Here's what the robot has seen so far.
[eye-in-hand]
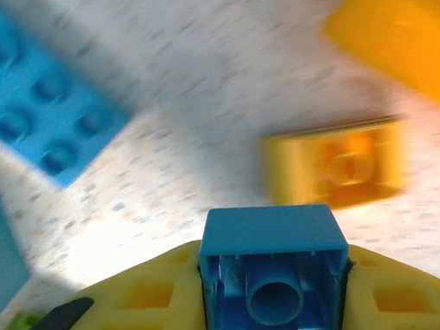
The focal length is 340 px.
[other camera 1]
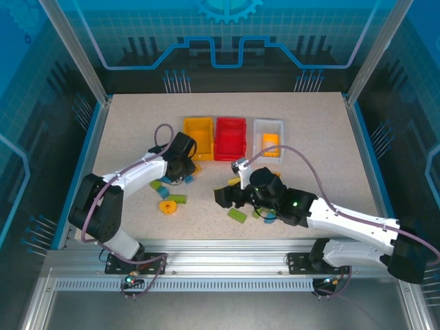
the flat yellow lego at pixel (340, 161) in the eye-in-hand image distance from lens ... 13.1 centimetres.
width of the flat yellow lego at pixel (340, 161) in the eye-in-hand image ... 3.1 centimetres.
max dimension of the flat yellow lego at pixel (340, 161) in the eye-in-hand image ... 5.8 centimetres.
